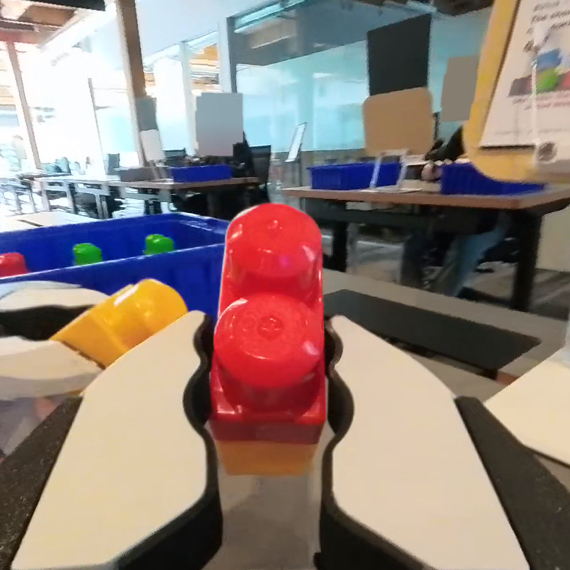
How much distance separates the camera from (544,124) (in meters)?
0.33

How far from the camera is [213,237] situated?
0.54 meters

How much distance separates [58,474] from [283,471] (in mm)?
73

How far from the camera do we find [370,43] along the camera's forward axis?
6.531 ft

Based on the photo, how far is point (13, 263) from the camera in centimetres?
47.1

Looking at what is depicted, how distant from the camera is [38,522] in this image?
61 millimetres

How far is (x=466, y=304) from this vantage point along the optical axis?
542mm

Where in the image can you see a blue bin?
[96, 249]

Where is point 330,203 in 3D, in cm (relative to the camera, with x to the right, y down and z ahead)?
(21.8, -36.6, 230.1)

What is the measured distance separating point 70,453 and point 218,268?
33.6cm

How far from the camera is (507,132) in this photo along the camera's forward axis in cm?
34.7

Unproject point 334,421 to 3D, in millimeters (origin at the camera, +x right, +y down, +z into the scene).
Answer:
(12, 33, 102)

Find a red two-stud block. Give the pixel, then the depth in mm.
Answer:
(267, 339), 103 mm

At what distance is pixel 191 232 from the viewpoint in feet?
1.94
